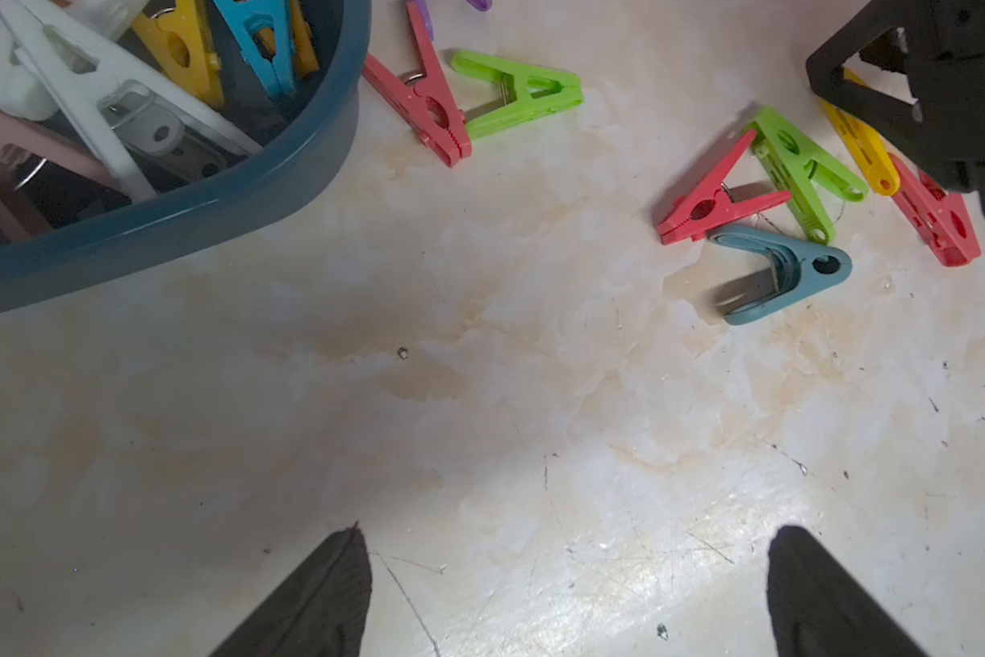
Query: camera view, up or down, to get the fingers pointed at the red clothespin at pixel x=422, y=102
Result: up
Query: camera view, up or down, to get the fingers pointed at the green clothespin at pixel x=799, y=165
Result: up
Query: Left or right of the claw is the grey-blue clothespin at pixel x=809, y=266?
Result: right
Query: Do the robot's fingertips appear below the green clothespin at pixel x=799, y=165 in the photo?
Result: yes
